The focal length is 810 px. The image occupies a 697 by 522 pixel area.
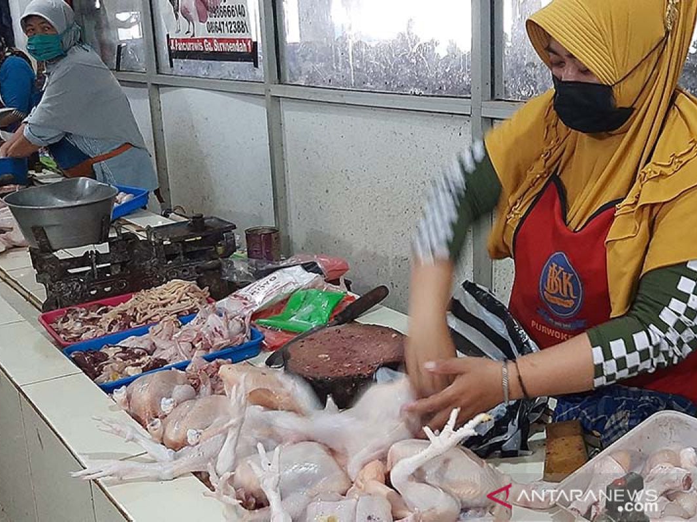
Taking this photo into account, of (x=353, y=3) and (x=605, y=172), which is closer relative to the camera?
(x=605, y=172)

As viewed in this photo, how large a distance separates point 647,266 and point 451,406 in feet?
1.46

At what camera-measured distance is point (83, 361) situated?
2.08 m

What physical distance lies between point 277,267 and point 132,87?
412 cm

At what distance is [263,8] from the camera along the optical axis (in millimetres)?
4394

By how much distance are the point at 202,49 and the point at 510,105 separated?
9.32 ft

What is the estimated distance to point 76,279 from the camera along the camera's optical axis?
2.51 meters

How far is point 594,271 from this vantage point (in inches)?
63.4

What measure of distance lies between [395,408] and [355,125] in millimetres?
2610

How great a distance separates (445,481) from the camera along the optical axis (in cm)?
133

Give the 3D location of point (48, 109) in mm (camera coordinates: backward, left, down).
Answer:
(-4220, 1552, -781)

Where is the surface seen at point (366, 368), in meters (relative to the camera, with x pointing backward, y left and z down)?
(-1.80, -0.04, 0.24)

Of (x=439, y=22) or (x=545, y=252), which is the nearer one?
(x=545, y=252)

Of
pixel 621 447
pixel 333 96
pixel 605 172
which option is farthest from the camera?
pixel 333 96

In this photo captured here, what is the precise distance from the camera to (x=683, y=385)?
166 centimetres

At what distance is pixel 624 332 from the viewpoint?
144 cm

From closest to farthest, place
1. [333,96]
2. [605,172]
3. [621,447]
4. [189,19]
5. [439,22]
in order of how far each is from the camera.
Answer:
[621,447] < [605,172] < [439,22] < [333,96] < [189,19]

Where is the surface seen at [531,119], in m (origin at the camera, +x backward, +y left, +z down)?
(-1.78, -0.40, -0.31)

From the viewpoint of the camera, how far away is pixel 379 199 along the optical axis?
3879 mm

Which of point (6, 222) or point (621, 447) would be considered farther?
point (6, 222)

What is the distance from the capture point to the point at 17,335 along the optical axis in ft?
7.57

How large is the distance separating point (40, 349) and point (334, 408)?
99 centimetres

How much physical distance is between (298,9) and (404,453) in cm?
336
